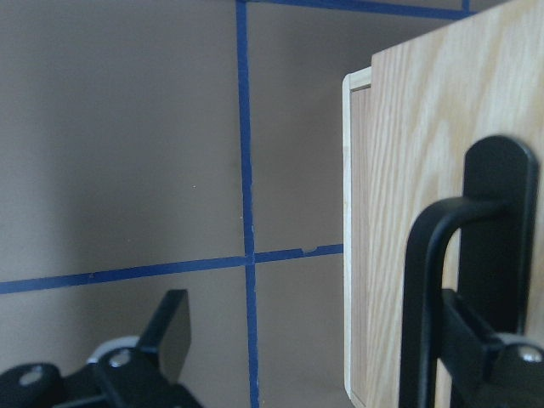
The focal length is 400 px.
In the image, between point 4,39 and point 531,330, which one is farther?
point 4,39

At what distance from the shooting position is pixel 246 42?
350mm

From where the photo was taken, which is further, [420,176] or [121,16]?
[121,16]

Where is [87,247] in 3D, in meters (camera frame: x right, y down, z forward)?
(-0.162, 0.038, 0.336)

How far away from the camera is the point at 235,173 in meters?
0.365

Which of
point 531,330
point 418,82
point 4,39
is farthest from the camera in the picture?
point 4,39

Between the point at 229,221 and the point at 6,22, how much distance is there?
0.232 meters

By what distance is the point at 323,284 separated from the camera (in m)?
0.409

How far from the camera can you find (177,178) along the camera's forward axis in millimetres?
350

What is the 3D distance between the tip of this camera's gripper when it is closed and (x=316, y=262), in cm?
24.6

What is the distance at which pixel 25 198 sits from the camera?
1.039 feet

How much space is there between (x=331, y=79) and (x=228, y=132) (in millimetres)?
111

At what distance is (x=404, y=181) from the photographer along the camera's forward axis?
0.235 m

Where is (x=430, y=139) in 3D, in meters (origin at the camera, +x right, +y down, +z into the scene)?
(0.082, -0.034, 0.214)

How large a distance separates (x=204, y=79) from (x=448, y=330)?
0.944ft

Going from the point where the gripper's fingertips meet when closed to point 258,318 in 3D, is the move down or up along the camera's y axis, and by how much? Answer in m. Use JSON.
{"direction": "down", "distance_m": 0.076}

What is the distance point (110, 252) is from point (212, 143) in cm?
12.9

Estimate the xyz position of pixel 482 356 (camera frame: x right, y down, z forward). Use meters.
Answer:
(0.055, 0.042, 0.108)

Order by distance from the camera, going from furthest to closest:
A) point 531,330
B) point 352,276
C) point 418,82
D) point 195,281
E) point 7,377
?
point 352,276
point 195,281
point 418,82
point 531,330
point 7,377

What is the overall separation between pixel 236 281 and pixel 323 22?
0.841ft

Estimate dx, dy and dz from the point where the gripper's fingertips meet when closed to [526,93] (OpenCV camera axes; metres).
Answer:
(0.091, -0.084, 0.005)

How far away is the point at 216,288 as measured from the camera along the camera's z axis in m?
0.375

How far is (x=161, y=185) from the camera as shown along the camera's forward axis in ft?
1.137

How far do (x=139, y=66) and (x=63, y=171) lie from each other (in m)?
0.106

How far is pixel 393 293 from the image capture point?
25.9 cm

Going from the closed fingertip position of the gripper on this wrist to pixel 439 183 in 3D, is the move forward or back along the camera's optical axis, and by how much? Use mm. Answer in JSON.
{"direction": "forward", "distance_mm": 51}

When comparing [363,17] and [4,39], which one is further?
[363,17]
